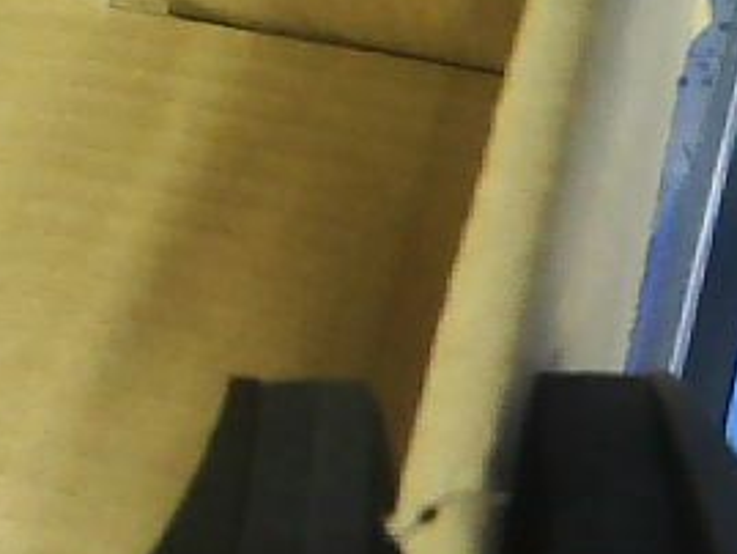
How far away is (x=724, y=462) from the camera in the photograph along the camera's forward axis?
96mm

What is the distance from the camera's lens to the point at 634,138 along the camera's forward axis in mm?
149

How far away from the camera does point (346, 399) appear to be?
103 mm

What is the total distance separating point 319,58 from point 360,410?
0.241 metres

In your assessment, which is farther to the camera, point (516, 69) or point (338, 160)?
point (338, 160)

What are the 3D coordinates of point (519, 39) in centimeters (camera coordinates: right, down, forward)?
(1.2, -1.9, 10.4)

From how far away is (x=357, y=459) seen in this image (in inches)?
3.80

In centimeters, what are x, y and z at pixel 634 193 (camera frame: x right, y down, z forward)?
(3.4, -1.1, 17.1)

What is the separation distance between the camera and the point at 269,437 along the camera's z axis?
0.328ft

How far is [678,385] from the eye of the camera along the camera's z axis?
107mm

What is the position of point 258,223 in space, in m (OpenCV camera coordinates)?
(-0.026, -0.013, 0.322)

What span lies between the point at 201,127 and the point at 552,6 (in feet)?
0.777

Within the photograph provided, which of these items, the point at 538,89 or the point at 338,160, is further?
the point at 338,160

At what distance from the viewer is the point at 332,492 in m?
0.093

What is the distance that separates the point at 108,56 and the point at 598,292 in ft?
0.732

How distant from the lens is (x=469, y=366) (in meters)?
0.096

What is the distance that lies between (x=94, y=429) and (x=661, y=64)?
183 millimetres

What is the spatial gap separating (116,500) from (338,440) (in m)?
0.209

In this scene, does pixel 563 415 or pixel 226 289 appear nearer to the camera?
pixel 563 415

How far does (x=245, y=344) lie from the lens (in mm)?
306

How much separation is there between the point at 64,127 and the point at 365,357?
0.099 meters
